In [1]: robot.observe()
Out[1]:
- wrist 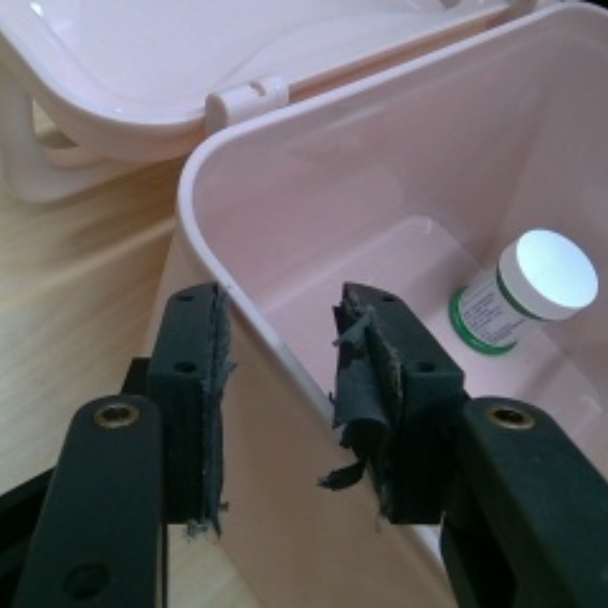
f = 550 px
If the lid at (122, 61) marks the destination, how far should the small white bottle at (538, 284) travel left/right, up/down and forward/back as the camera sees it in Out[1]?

Left 16.6 centimeters, up 7.2 centimeters, back 5.2 centimeters

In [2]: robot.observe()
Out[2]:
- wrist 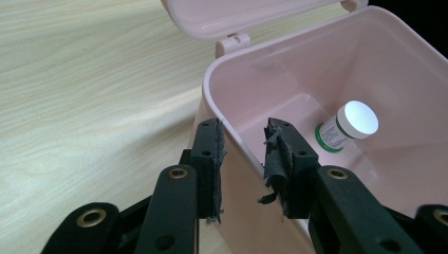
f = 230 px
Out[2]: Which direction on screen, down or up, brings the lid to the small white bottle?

Down

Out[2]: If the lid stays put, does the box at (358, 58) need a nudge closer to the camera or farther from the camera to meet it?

Closer

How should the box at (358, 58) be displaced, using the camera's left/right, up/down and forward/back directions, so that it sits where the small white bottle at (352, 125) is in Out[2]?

Left 1.5 centimeters, down 7.2 centimeters, back 1.5 centimeters

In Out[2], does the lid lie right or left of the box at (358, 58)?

Left

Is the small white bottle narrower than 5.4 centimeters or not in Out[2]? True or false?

True

